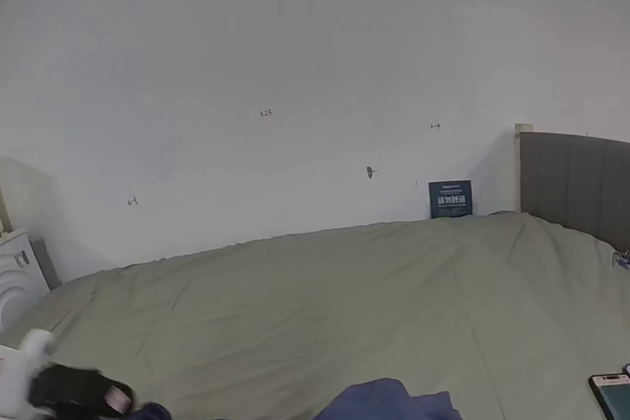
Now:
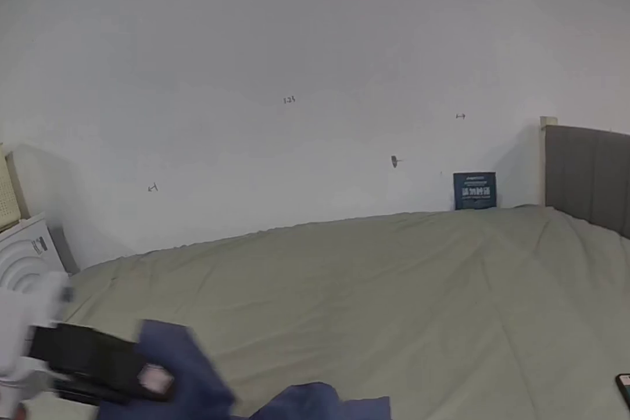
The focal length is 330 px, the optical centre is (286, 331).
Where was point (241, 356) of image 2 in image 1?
[213, 368]
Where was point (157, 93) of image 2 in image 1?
[136, 107]
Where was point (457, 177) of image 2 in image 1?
[433, 186]
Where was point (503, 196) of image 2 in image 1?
[478, 204]
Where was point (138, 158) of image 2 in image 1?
[117, 172]
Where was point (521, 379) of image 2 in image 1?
[490, 384]
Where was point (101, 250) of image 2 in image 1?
[82, 264]
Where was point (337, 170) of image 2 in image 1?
[314, 182]
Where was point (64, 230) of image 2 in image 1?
[45, 243]
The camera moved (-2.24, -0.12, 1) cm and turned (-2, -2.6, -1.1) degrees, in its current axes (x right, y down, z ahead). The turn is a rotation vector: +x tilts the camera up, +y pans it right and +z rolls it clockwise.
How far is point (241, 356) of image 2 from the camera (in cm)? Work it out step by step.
In image 1: (213, 368)
Lens distortion: small
Corrected for the turn = (213, 368) rotated by (2, 2.6, 1.1) degrees = (228, 355)
Disparity in x = 228 - 241 = -13 px
Pixels from centre = 228 - 286 = -58 px
Depth = (focal length * move right - pixels from centre * move ahead) / disparity = (330 * (-2.24) - (-58) * 1) / (-13) = (-739.2 - (-58)) / (-13) = -681.2 / (-13) = 52.4 cm
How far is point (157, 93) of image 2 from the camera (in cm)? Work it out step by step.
In image 1: (136, 107)
Lens distortion: too large to triangulate
Estimated depth ≈ 102.3 cm
